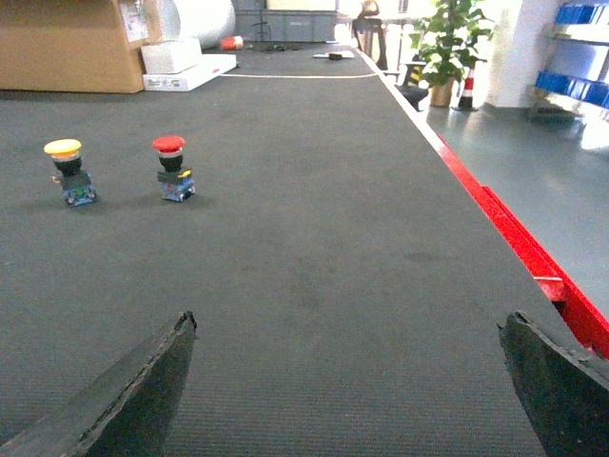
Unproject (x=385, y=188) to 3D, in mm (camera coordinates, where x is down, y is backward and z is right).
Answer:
(-75, -570, 112)

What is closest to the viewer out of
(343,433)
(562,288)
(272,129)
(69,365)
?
(343,433)

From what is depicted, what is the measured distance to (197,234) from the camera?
440 mm

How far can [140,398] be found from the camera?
0.07 metres

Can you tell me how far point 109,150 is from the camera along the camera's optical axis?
69.1cm

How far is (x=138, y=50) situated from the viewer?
3.697 ft

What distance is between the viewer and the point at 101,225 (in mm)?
456

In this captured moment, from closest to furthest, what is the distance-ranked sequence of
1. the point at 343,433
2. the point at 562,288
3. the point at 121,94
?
the point at 343,433, the point at 562,288, the point at 121,94

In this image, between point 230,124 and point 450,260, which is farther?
point 230,124

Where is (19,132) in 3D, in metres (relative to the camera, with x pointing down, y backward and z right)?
(-0.217, -0.782, -0.599)

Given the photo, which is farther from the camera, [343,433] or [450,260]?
[450,260]

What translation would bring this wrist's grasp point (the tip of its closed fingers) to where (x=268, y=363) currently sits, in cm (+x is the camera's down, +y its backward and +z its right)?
(7.2, -18.9, -4.1)

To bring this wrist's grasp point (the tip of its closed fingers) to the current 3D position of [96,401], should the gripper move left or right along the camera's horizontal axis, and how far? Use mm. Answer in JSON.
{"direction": "left", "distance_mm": 48}

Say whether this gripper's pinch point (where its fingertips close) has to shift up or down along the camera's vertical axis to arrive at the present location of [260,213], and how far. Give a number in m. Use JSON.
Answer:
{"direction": "up", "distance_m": 0.054}

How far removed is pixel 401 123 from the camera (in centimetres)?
88.5

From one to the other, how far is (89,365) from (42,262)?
0.554 feet

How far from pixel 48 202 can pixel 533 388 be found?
23.01 inches

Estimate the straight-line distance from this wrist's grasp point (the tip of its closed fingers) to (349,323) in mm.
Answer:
229

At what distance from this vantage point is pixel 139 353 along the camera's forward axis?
0.08 m

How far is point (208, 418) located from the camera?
257mm

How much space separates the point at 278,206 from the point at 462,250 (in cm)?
23.5

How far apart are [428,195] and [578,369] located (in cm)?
49.3

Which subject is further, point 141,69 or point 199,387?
point 141,69

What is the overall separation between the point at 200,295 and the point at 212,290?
12 millimetres

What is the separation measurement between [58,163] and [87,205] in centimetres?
6.1

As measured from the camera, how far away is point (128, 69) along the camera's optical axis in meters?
1.09

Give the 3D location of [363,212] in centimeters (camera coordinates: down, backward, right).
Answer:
(-3.3, -49.8, 6.8)
